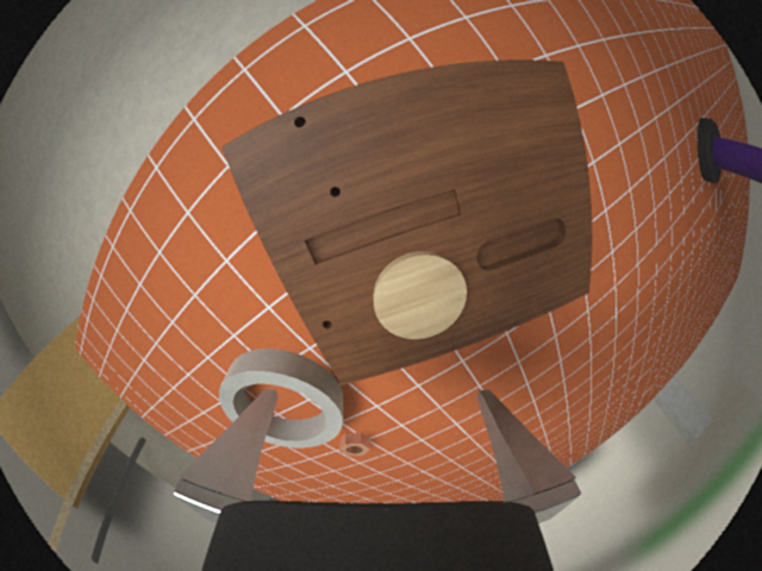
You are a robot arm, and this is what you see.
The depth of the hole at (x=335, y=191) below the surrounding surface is 1.1 centimeters.
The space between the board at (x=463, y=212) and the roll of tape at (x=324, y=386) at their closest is 0.8 centimeters.
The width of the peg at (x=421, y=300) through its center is 5.4 centimeters.
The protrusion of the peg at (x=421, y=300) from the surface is 0.6 centimeters.
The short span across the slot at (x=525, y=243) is 1.9 centimeters.
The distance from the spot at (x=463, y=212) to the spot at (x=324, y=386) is 14.3 centimeters.
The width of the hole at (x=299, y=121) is 0.6 centimeters.
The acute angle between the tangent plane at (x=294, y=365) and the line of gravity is 0 deg.
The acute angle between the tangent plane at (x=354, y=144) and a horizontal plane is 0 deg.
